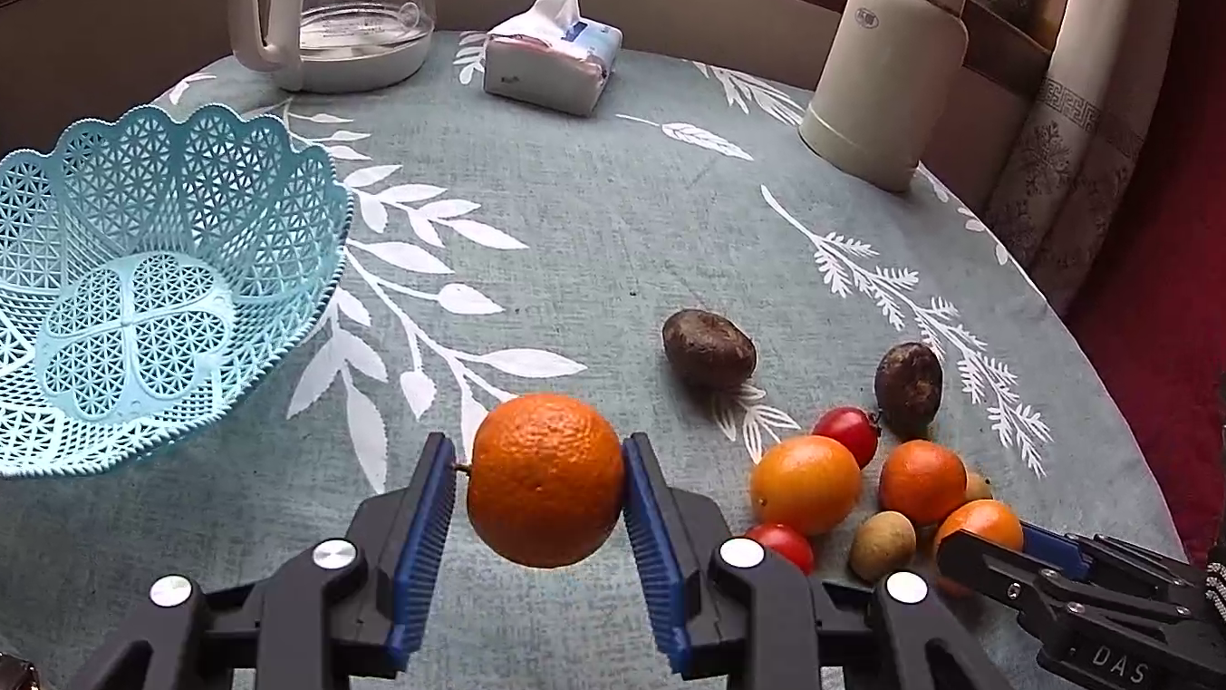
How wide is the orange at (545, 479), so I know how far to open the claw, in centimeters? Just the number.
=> 3.0
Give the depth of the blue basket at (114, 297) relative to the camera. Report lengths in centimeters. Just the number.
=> 20.8
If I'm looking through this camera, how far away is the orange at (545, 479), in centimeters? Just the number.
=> 9.8
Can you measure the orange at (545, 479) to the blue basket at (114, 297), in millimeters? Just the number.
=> 230
